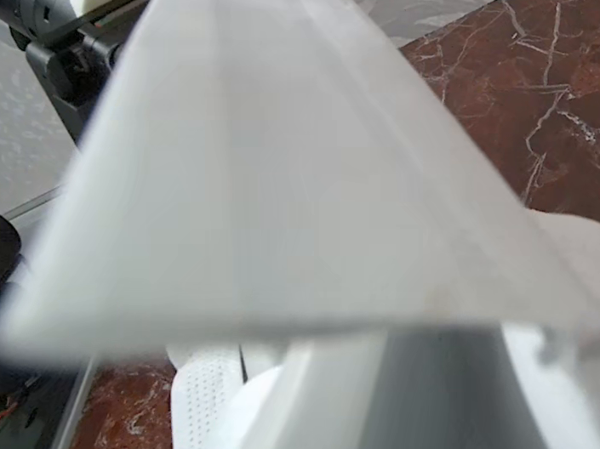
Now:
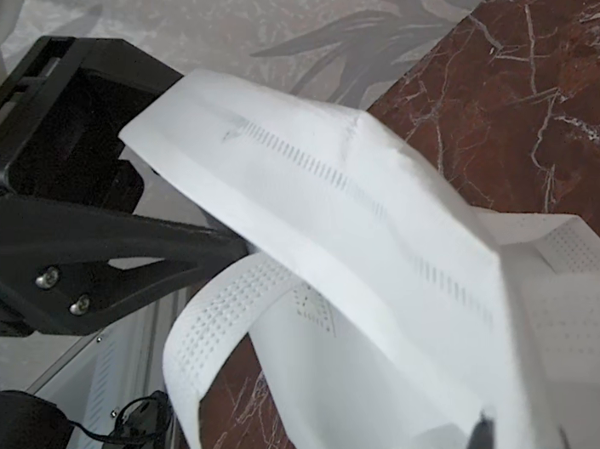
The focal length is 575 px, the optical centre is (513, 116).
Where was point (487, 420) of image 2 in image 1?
moved
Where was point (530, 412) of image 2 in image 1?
moved
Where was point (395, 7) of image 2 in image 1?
out of view
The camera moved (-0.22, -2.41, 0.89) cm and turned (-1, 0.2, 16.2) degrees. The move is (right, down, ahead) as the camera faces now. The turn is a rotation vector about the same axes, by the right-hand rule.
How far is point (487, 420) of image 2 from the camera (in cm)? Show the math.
Same point in image 1: it moved, so can't triangulate
Depth ≈ 8.8 cm
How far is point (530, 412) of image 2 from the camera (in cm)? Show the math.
Same point in image 1: it moved, so can't triangulate
Depth ≈ 7.8 cm
